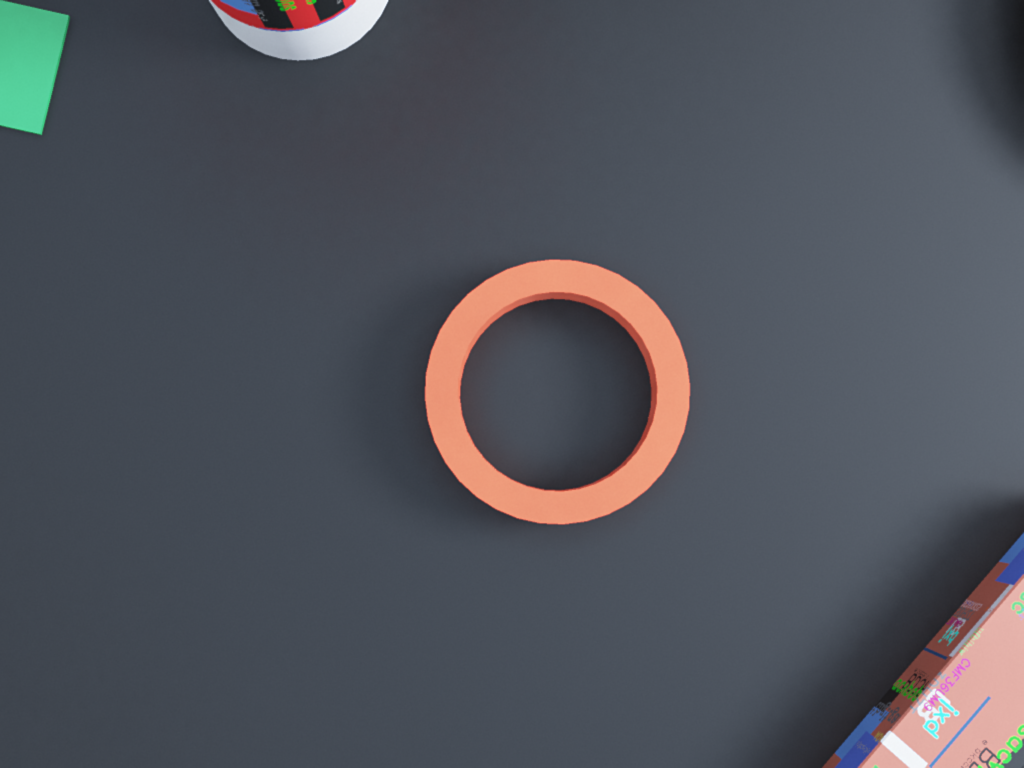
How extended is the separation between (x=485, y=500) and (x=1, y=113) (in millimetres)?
247

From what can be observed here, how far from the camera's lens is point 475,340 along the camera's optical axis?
1.941ft

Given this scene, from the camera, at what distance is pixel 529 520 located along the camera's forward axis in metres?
0.57

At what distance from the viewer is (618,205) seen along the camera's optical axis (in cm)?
60.0

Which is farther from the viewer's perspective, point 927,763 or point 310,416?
point 310,416

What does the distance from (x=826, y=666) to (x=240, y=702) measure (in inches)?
9.05

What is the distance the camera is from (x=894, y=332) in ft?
1.96

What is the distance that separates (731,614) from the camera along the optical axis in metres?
0.59

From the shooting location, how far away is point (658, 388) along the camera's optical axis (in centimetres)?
57.2

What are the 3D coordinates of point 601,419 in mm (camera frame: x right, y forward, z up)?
(35, 595, -14)

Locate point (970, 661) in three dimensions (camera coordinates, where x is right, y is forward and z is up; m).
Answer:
(0.169, 0.554, -0.102)

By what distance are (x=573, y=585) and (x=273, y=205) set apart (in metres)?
0.19

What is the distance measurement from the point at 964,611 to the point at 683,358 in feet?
0.48

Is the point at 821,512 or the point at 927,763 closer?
the point at 927,763

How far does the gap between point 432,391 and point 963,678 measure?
0.22m

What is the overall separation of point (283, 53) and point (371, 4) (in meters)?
0.04

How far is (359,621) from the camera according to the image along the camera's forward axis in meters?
0.59

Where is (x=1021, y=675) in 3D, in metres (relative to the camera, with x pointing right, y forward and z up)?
(0.187, 0.554, -0.107)

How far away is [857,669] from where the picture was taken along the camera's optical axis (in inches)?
23.23

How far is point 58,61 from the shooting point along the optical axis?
1.975 ft
